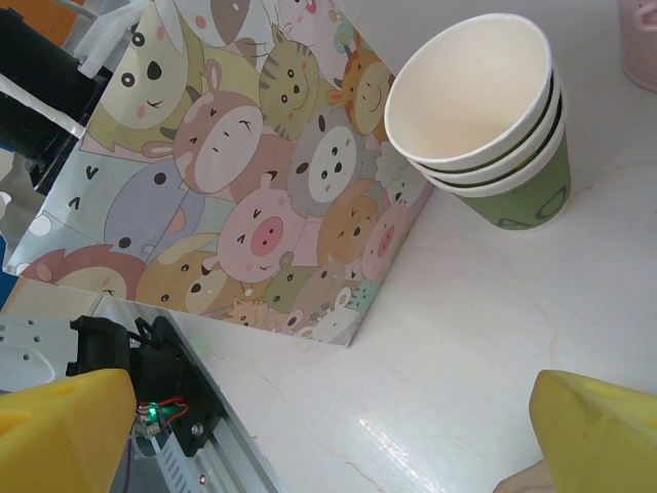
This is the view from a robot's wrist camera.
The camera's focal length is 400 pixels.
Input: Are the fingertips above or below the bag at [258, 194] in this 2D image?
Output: below
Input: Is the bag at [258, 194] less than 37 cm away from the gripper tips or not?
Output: yes
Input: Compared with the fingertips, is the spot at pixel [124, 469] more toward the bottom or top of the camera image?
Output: bottom
